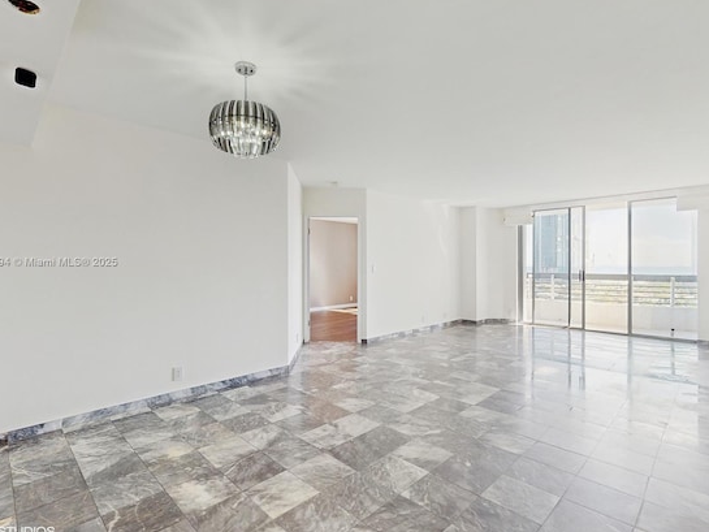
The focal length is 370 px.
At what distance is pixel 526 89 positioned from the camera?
2592 mm

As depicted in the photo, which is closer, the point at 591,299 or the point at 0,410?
the point at 0,410

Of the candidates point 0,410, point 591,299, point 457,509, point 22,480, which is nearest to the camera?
point 457,509

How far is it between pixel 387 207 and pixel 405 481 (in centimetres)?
491

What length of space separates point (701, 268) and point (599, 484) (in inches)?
221

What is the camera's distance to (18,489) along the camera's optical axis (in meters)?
2.27

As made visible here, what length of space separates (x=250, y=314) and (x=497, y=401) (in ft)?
9.08

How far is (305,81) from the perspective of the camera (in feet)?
8.28

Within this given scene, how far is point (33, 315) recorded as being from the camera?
9.68 ft

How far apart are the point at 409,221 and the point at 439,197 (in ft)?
2.37

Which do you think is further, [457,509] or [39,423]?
[39,423]

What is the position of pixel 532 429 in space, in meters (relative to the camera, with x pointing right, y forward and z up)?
(1.45, 2.96, -1.33)

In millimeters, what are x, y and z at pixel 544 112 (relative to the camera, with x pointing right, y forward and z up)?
(1579, 2989, 1275)

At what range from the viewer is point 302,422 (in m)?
3.18

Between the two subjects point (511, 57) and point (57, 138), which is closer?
point (511, 57)

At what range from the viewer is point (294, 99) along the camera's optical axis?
2.81m

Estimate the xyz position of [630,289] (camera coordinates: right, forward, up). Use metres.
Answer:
(5.13, 6.66, -0.43)

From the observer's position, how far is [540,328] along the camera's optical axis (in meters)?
7.45

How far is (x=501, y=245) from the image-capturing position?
8.19m

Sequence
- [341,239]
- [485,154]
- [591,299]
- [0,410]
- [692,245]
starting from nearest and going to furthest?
[0,410]
[485,154]
[692,245]
[591,299]
[341,239]

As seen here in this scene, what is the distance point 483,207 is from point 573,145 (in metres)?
4.31

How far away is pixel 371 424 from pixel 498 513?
4.27 feet

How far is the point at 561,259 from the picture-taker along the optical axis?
7.44m
